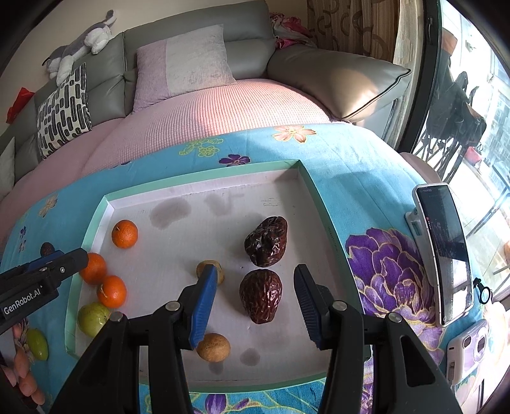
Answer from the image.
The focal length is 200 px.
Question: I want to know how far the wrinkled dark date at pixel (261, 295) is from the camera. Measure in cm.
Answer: 13.8cm from the camera.

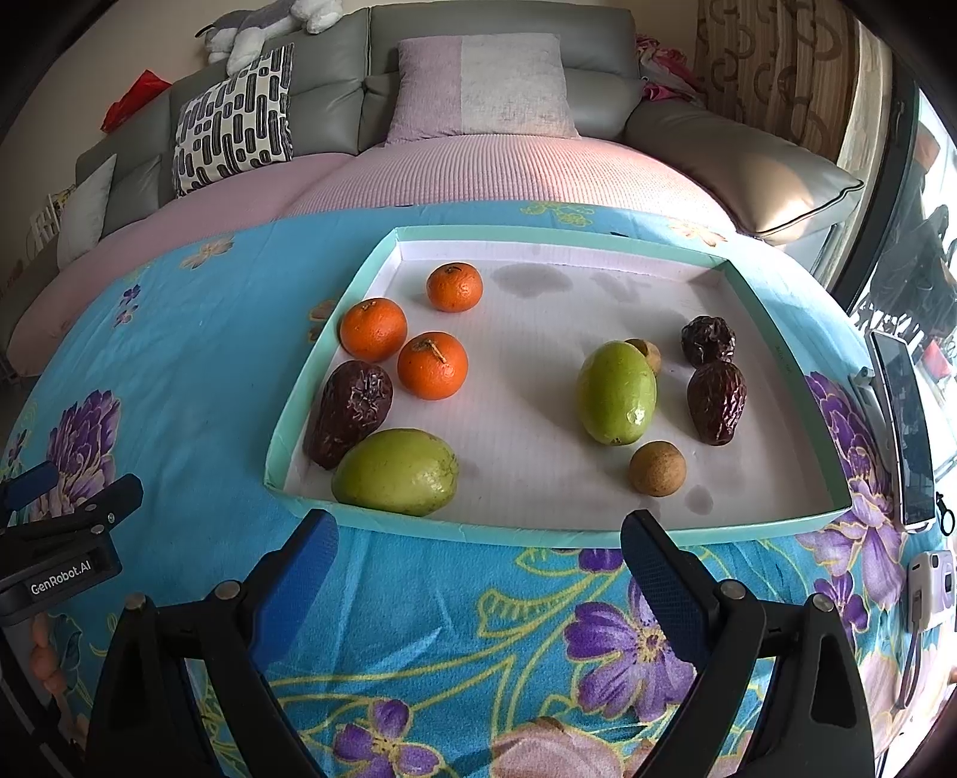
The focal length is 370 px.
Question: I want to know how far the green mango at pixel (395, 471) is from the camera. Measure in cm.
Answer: 13.4cm from the camera.

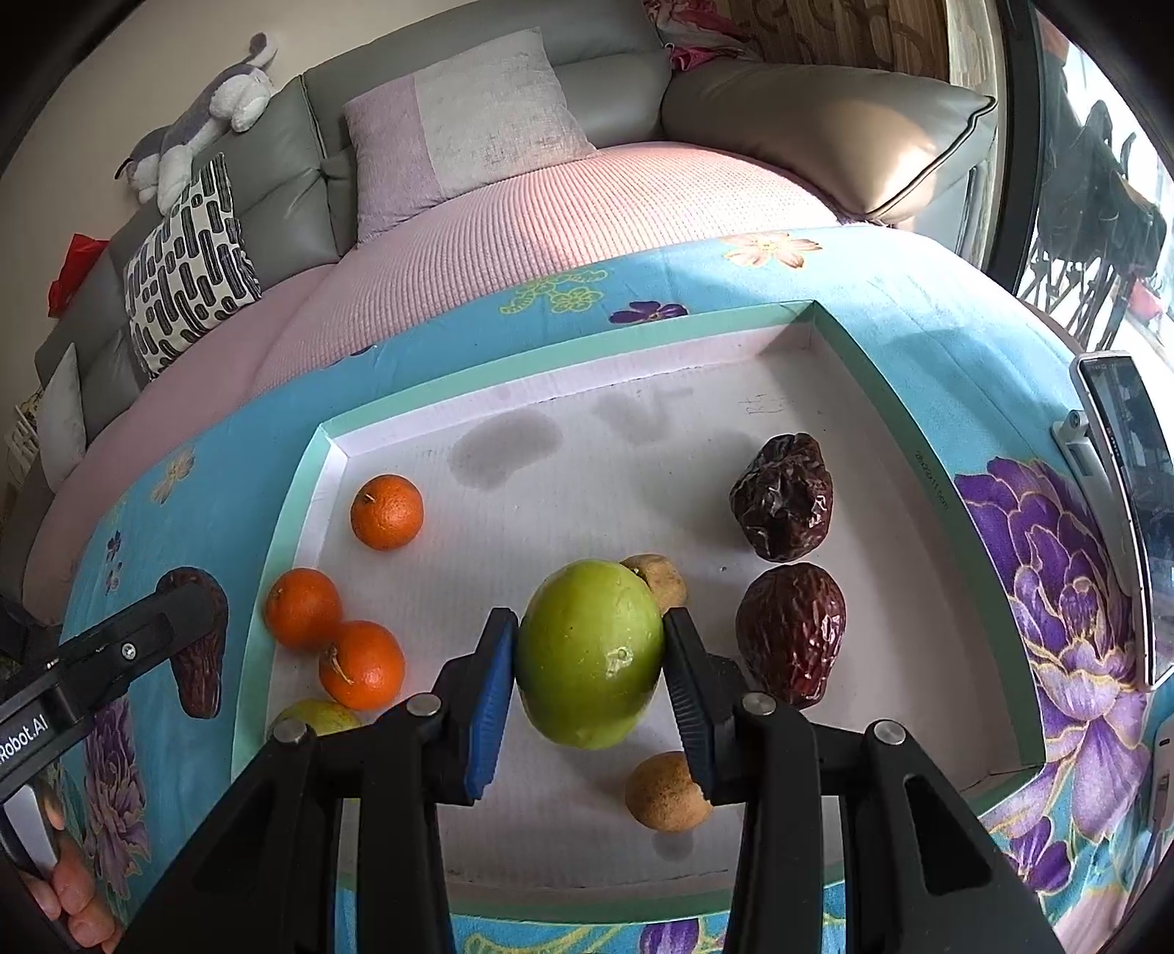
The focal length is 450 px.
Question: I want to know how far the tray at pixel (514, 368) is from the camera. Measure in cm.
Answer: 22.4cm from the camera.

